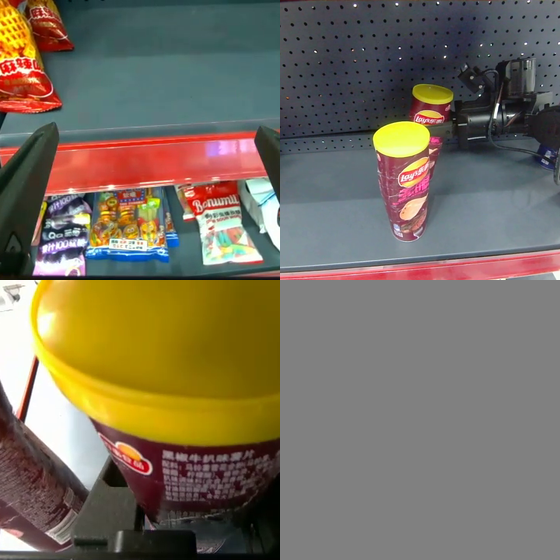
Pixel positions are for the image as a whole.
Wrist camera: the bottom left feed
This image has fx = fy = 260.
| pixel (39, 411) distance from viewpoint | 0.351 meters |
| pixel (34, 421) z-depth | 0.340 meters |
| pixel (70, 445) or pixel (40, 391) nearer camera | pixel (70, 445) |
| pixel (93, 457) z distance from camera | 0.288 meters |
